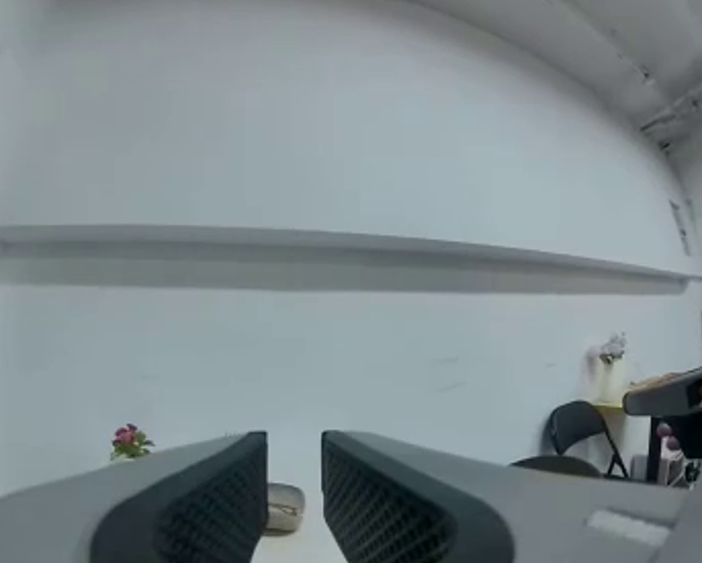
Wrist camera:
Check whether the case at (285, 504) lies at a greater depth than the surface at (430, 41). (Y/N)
N

